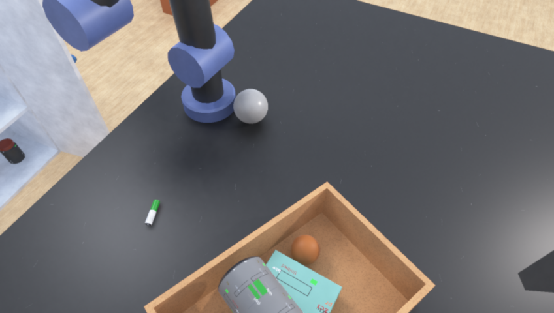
At what distance from the camera does the point at (177, 49) appear?
A: 0.338 meters
B: 0.629 meters
C: 1.173 meters

B

Distance, the ball at (250, 106) to the battery at (152, 212)?
A: 0.255 meters
B: 0.143 meters

A

Distance of the battery at (152, 212) from camera < 0.29 meters?
A: Yes
B: No

B

How far off is the ball at (250, 106) from whoever took this picture?
A: 0.210 meters
B: 0.116 meters
C: 0.382 meters
D: 0.694 meters

D

I'd like the distance from the camera to the point at (462, 74).
A: 0.392 meters
B: 0.847 meters

B

